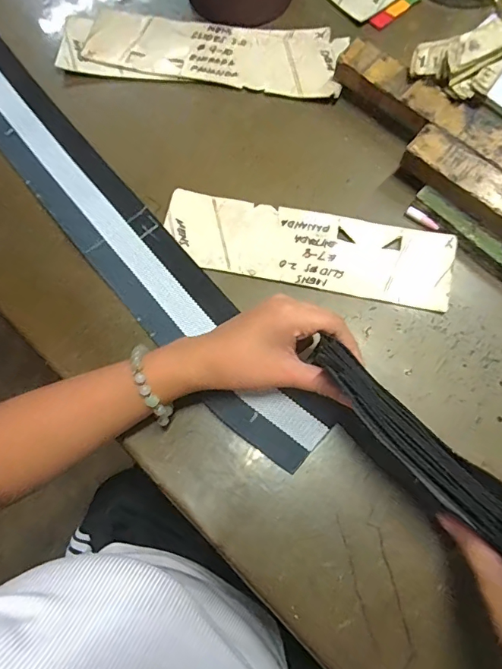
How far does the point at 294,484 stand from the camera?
13.90 inches

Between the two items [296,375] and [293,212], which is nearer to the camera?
[296,375]

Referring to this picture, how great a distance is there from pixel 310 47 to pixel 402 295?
11.66 inches

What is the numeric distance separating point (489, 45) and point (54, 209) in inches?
17.74

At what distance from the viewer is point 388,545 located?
337 millimetres

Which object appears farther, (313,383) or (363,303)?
(363,303)

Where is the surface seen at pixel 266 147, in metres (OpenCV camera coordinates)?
(0.016, -0.193, 0.462)

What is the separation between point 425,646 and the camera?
314 mm

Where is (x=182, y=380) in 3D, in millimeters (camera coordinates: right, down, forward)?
(-50, 34, 323)

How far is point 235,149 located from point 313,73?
0.116 meters

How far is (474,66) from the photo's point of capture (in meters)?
0.425

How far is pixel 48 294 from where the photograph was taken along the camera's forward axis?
0.417 meters

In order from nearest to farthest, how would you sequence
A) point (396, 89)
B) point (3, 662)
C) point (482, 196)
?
point (3, 662) → point (482, 196) → point (396, 89)

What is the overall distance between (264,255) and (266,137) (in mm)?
139

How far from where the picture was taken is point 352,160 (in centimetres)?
44.5

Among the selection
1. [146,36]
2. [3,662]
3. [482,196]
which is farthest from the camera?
[146,36]

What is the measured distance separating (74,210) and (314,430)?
1.018 ft

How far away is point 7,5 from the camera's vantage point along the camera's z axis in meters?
0.501

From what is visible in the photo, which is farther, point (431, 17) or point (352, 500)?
point (431, 17)

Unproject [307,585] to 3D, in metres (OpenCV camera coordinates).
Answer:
(0.044, 0.194, 0.331)

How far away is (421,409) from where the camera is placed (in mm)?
371

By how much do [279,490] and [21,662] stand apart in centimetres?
21.0

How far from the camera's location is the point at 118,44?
0.493 metres
